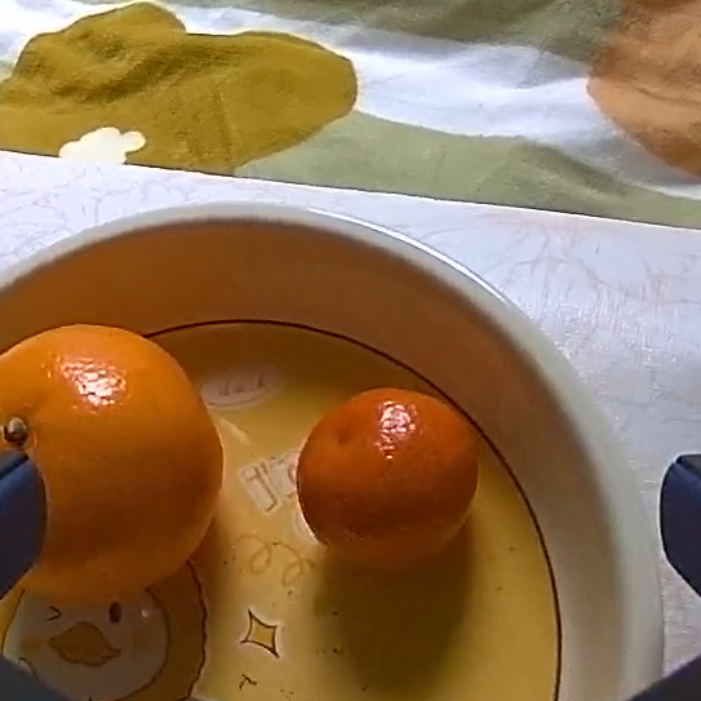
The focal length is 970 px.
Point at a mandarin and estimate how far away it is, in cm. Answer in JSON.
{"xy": [119, 434], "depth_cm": 18.7}
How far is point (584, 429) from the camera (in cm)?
18.0
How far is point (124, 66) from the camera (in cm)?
58.7
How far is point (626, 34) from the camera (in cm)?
49.0
